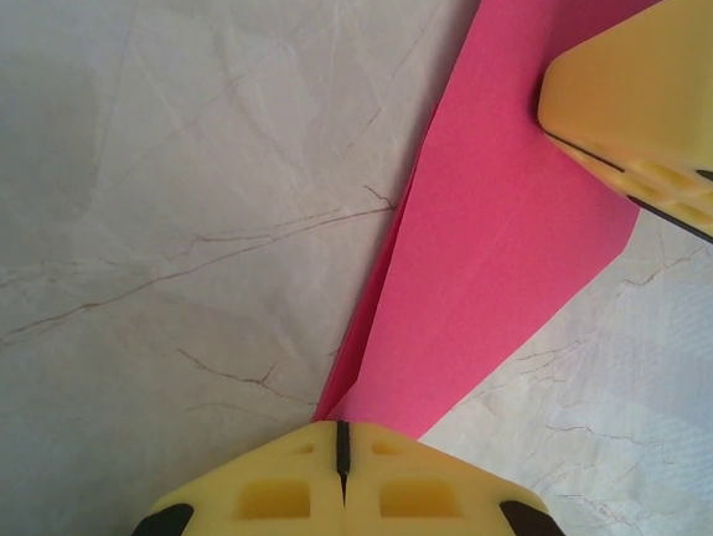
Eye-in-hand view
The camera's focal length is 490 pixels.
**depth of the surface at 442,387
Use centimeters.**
11.3 centimeters

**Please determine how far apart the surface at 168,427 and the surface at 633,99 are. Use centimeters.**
9.9 centimeters

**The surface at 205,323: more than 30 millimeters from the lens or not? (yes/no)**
Yes

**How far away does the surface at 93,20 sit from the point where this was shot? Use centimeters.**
5.7 centimeters

